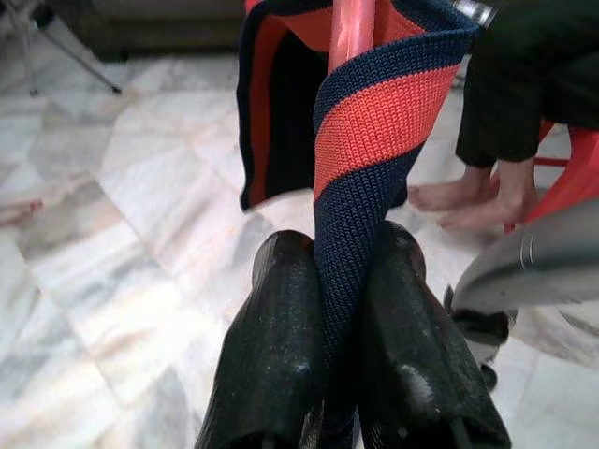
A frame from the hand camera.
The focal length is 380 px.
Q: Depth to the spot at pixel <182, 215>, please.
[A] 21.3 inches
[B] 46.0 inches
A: B
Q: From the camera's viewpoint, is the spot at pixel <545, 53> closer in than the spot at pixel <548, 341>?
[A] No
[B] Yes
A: B
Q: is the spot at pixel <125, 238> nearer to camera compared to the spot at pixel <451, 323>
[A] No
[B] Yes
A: A
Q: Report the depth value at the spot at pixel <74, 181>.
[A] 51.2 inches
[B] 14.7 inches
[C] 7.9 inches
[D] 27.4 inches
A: A
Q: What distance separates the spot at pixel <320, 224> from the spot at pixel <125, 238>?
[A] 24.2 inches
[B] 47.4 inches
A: B
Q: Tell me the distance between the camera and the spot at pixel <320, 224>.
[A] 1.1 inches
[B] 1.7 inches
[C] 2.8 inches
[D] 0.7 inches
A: C
